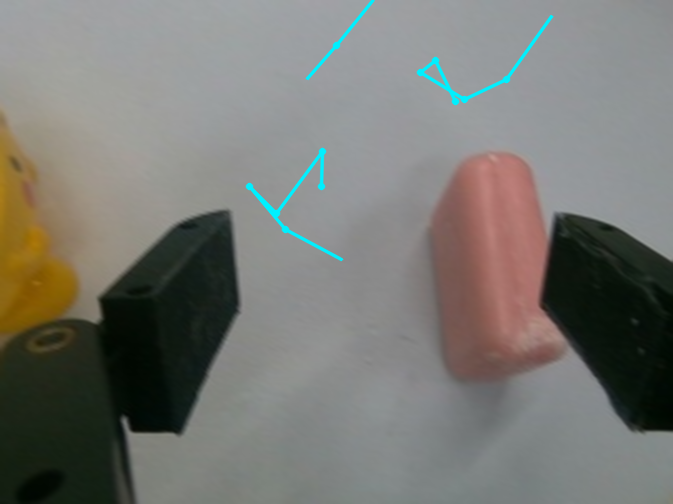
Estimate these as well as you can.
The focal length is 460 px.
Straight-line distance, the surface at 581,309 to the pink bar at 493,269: 5.5 centimetres.
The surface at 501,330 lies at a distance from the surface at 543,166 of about 12.3 centimetres.
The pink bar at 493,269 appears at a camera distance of 14.5 centimetres.
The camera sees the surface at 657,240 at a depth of 21.2 centimetres.
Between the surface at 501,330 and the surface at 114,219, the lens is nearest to the surface at 501,330.
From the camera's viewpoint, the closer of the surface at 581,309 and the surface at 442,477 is the surface at 581,309.
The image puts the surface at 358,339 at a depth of 18.6 centimetres.
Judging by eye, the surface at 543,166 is 22.6 centimetres from the camera.
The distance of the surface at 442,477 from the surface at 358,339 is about 6.0 centimetres.
